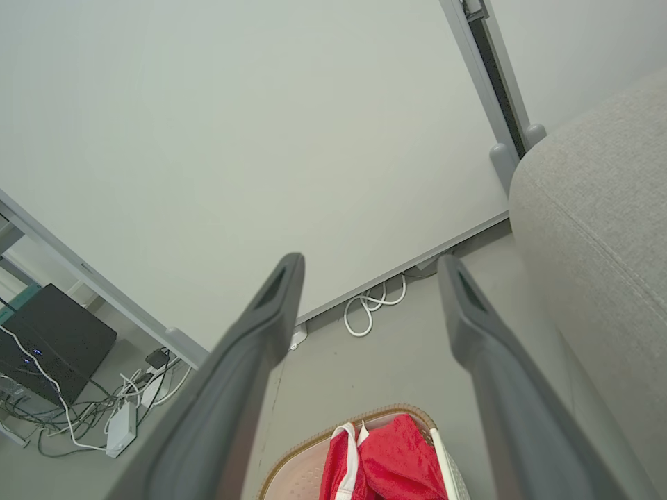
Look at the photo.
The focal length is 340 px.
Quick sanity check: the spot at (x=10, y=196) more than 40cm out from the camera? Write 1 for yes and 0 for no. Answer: 1
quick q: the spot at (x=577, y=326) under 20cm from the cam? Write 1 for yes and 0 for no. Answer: 0
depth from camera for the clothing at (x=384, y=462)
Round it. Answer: 42cm
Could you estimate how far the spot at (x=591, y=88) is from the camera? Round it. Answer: 60cm
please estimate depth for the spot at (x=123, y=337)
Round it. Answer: 206cm
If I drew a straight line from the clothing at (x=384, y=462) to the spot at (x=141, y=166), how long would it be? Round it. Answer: 70cm
